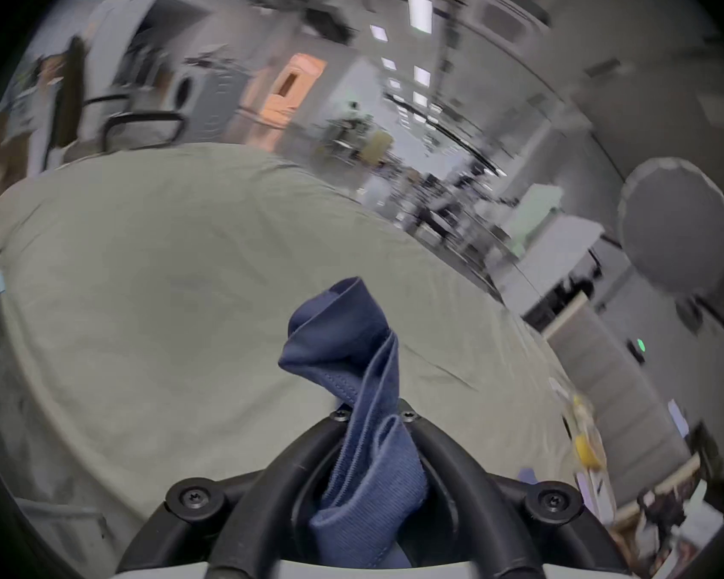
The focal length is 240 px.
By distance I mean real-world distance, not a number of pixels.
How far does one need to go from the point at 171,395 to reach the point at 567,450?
34.55 inches

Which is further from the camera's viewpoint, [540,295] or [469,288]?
[540,295]

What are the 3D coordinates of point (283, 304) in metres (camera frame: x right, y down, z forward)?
(-0.124, 0.023, 0.373)

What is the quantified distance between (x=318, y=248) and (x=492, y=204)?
592.0 centimetres

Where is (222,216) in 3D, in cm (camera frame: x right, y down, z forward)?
(-30.7, -16.1, 46.9)

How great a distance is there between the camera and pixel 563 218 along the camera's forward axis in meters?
2.725

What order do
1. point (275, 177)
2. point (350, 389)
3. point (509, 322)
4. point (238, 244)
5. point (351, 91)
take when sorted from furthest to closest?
1. point (351, 91)
2. point (509, 322)
3. point (275, 177)
4. point (238, 244)
5. point (350, 389)

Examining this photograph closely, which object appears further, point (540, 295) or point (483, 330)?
point (540, 295)

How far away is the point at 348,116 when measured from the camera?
18.765ft

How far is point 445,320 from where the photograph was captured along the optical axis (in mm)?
635

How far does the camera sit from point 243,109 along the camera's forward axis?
17.297 feet

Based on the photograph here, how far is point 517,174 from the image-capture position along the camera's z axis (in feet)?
15.393

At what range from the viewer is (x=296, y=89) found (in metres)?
5.163

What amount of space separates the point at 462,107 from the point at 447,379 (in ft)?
25.990

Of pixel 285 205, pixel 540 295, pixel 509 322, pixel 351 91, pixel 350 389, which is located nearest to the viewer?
pixel 350 389

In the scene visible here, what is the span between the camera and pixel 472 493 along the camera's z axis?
4.5 centimetres

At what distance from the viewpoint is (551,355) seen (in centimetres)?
98.8

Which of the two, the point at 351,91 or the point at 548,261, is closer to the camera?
the point at 548,261

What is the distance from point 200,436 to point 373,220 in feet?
3.308

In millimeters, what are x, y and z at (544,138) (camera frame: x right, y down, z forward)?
(4409, -3769, 4104)

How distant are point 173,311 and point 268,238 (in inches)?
10.90

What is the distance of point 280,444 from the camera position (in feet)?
0.698

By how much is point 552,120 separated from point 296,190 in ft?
17.451
